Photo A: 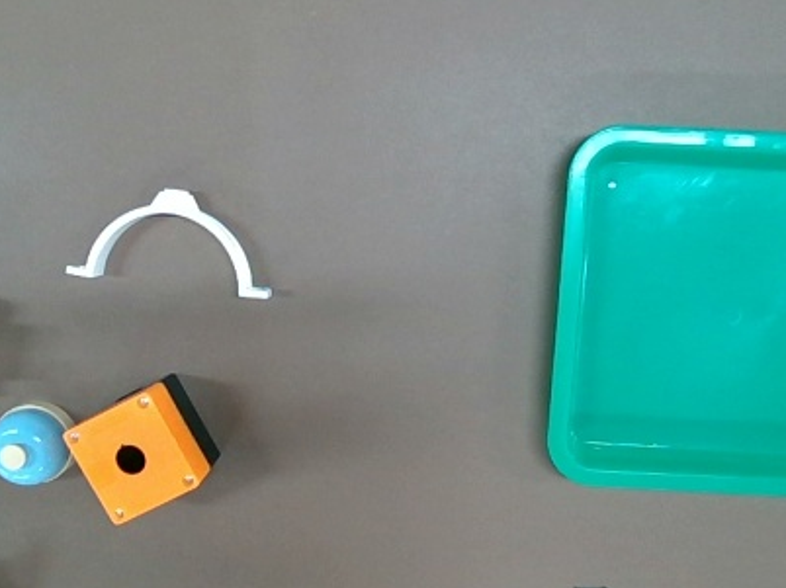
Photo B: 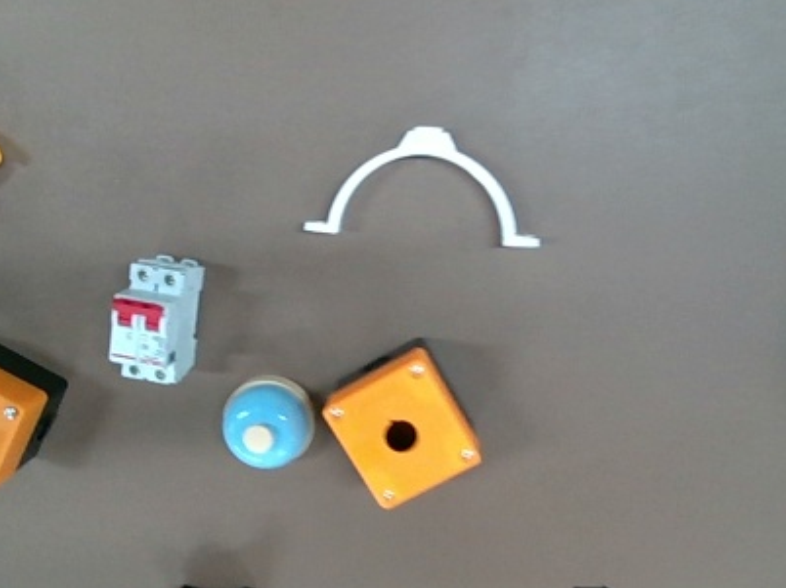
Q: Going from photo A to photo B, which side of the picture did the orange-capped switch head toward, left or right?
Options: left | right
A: right
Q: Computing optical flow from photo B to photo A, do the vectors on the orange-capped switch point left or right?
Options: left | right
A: left
